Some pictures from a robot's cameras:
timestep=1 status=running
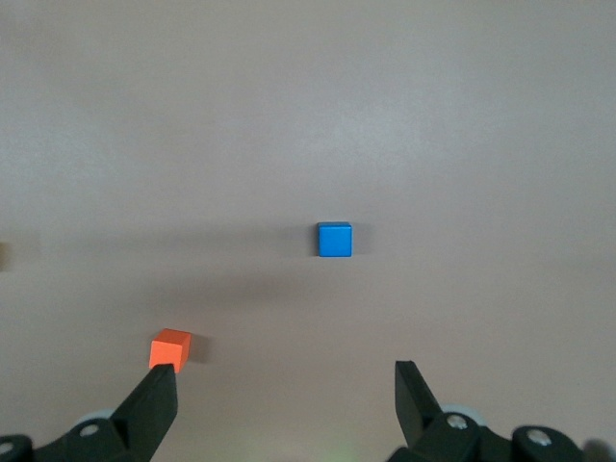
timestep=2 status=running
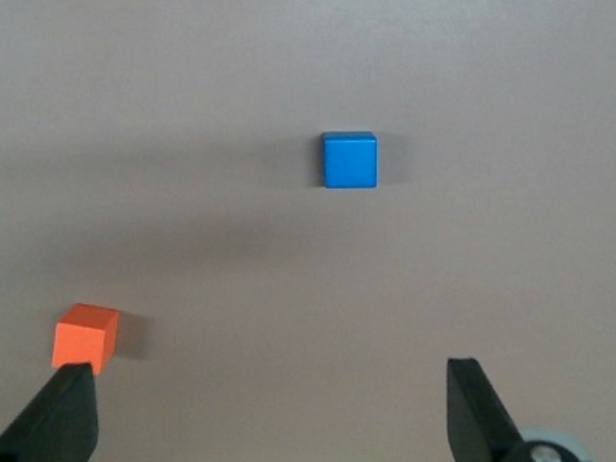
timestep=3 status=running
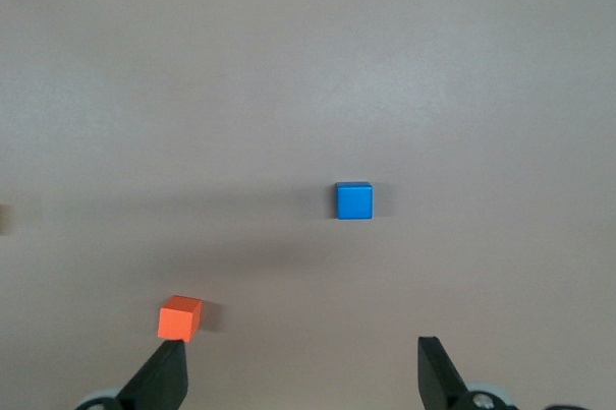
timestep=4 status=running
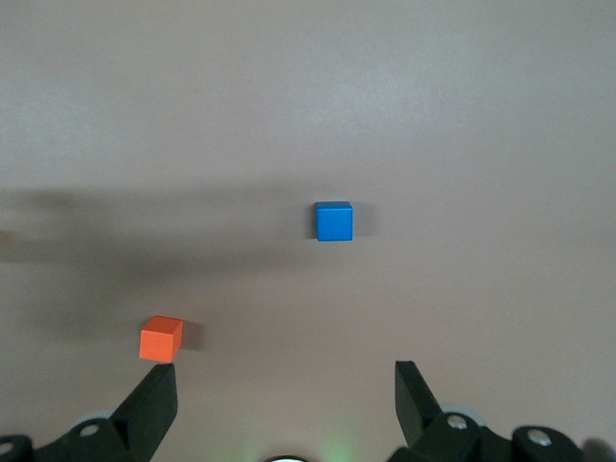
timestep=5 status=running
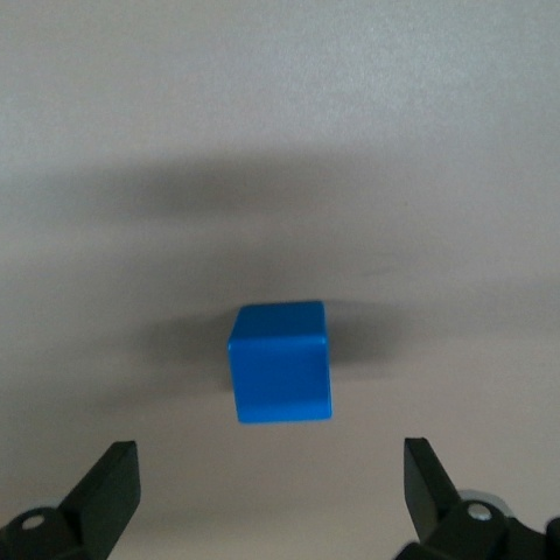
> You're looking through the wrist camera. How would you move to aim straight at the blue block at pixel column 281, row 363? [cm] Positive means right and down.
+0.2, -1.3
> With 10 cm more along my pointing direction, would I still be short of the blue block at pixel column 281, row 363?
No.
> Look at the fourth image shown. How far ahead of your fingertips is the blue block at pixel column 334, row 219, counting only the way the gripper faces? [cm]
36.3
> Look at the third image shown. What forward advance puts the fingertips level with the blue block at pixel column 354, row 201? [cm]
40.7
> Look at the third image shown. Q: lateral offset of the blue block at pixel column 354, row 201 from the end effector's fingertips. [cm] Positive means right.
+5.3
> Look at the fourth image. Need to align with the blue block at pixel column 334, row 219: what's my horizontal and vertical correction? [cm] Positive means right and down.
+4.8, -3.6
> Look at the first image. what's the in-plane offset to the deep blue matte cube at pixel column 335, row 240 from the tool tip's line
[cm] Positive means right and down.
+5.3, -0.1
